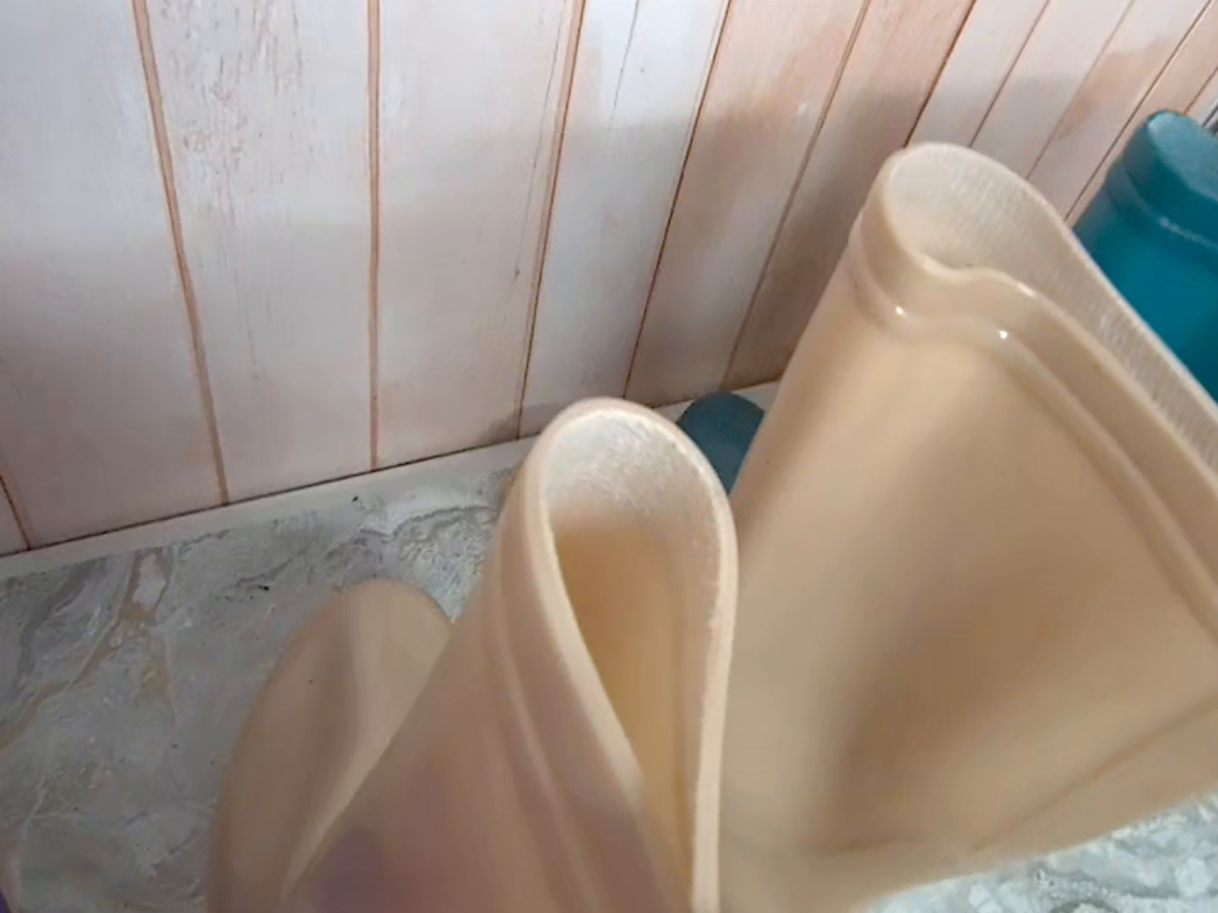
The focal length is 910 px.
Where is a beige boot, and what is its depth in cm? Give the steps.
Pixel: (1063, 621)
Edges: (849, 241), (1094, 835)
Span in the image = √((1094 - 849)² + (835 - 241)²) = 643 px
Physical span ≈ 14.4 cm
Distance from the camera = focal length · physical span / span in the image = 910 · 14.4 / 643 = 20.4 cm
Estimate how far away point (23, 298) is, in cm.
29.9
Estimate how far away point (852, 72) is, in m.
0.408
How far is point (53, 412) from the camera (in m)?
0.335
